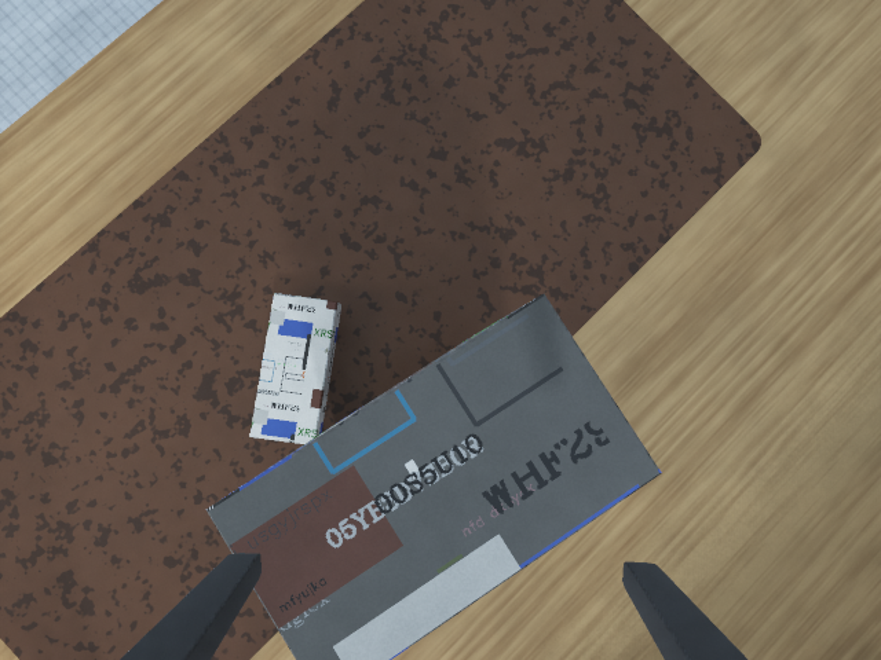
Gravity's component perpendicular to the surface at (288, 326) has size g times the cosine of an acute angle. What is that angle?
0°

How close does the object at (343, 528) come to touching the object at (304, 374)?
0.008 m

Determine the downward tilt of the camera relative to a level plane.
85°

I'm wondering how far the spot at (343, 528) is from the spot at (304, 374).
0.190 m

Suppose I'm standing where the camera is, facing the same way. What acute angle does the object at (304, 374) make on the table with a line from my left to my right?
82°

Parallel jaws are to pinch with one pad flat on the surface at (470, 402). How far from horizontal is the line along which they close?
90°

